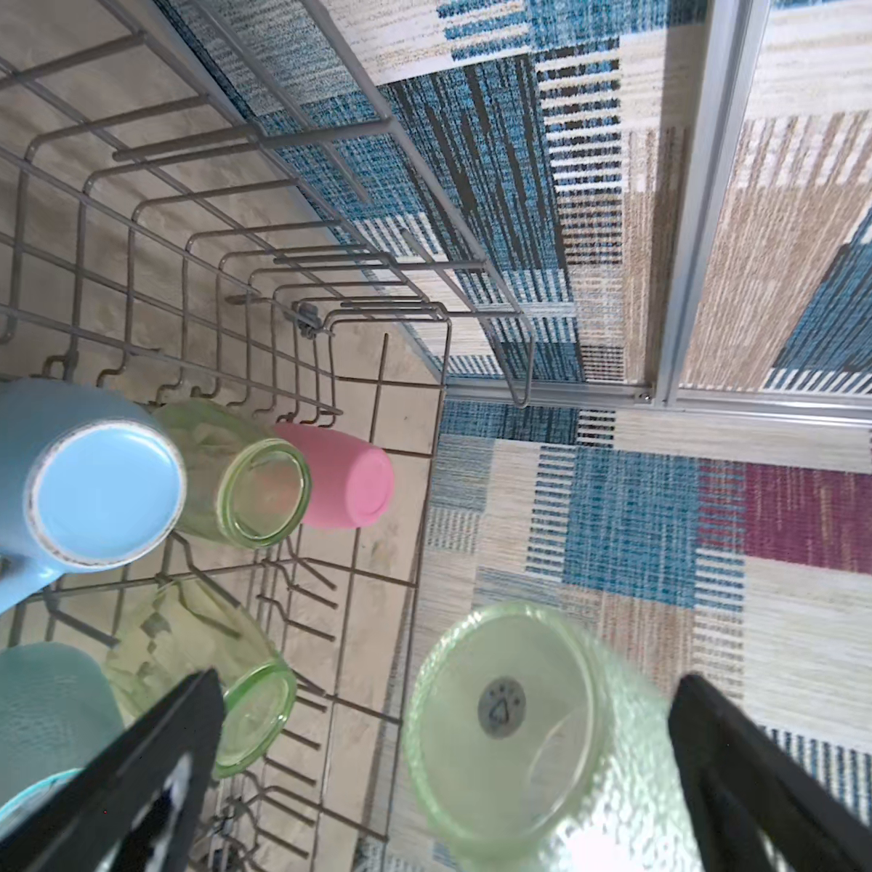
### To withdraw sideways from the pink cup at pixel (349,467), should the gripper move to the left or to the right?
right

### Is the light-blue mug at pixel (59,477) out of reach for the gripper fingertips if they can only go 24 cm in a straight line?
Nope

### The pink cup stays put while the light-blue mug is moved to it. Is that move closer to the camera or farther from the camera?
farther

